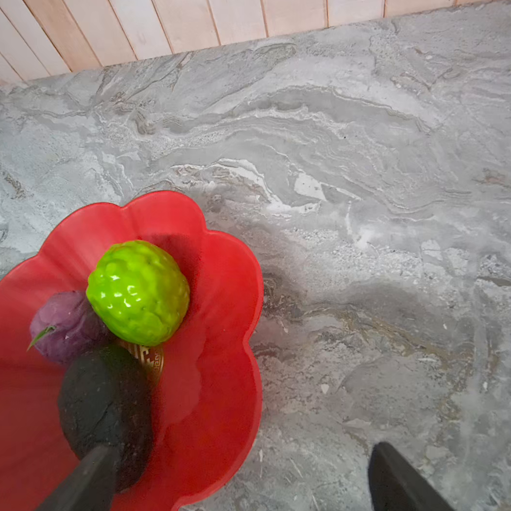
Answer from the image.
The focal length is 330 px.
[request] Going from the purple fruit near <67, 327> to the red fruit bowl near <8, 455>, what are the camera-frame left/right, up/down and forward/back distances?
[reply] 4.1 cm to the left; 8.7 cm down; 0.3 cm back
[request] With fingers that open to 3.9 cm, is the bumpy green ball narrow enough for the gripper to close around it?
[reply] No
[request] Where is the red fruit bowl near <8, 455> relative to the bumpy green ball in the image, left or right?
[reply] Left
